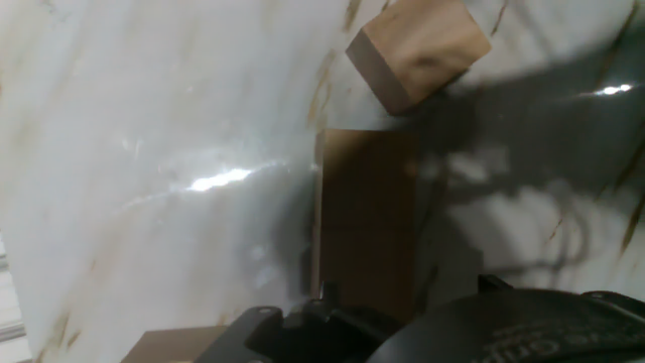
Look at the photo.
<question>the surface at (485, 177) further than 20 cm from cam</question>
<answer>yep</answer>
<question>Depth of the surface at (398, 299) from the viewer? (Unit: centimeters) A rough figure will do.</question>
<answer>28 cm</answer>
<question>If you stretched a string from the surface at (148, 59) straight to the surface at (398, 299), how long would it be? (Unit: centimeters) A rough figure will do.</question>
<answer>23 cm</answer>
